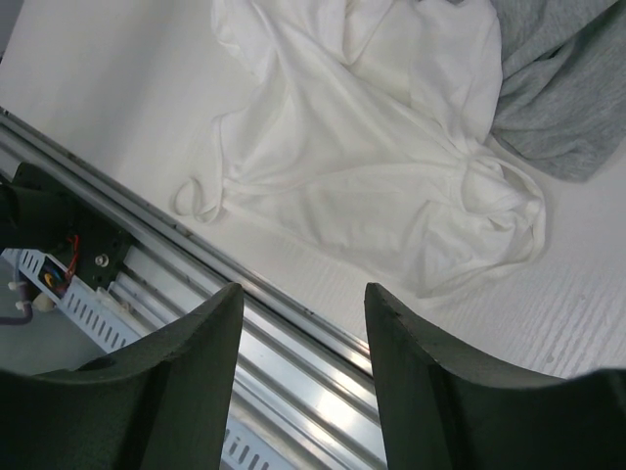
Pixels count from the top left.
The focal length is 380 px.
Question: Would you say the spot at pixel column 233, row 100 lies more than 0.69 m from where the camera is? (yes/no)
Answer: no

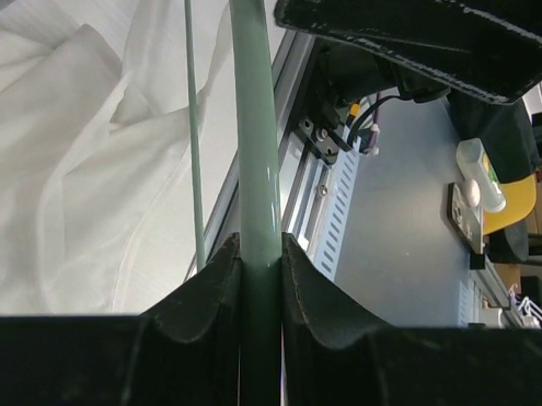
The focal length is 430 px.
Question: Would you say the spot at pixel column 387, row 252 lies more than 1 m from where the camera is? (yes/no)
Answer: no

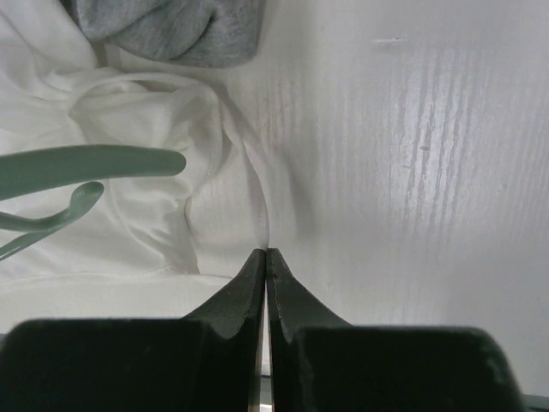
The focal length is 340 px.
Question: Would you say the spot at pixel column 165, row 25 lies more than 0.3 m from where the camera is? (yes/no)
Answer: no

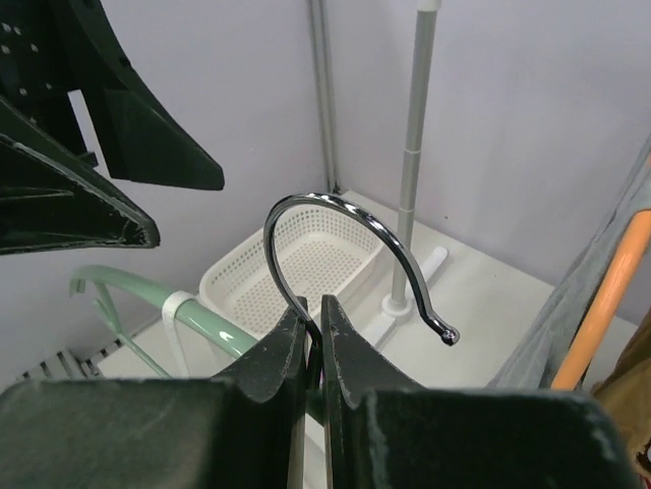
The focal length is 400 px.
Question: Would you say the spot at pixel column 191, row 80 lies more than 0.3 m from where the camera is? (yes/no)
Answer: yes

